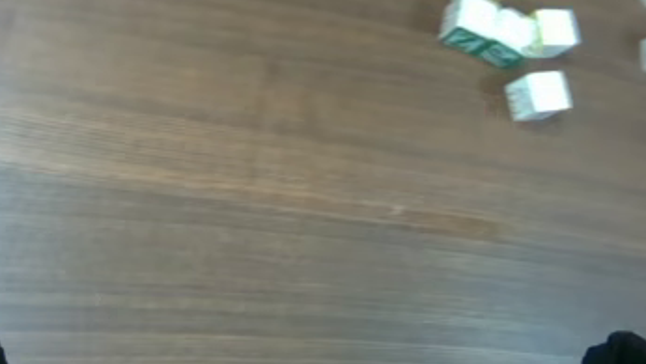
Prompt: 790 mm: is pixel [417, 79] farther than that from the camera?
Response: No.

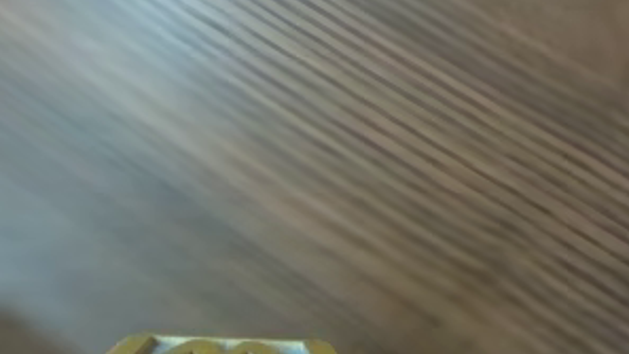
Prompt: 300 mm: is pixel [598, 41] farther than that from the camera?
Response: No.

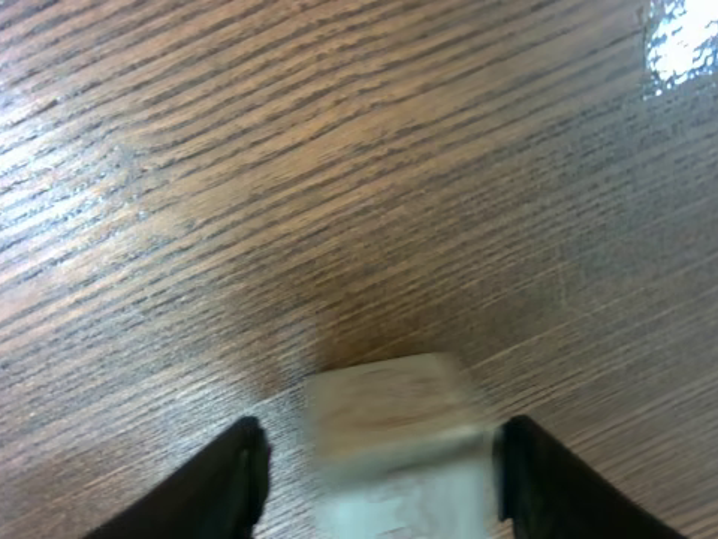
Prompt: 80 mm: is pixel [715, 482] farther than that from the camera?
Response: Yes.

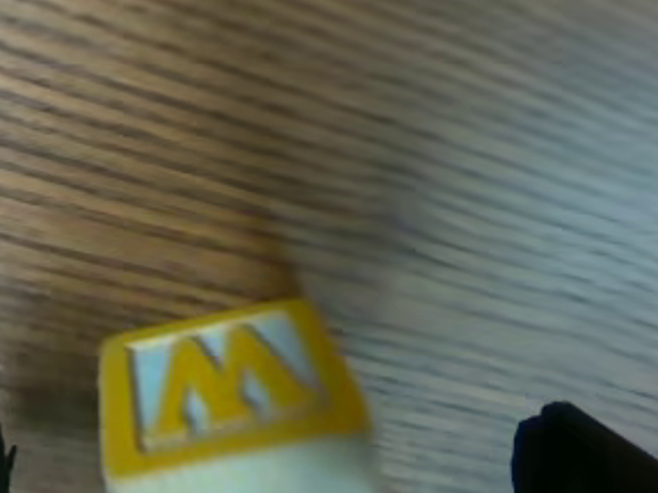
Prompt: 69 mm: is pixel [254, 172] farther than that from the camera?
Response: Yes.

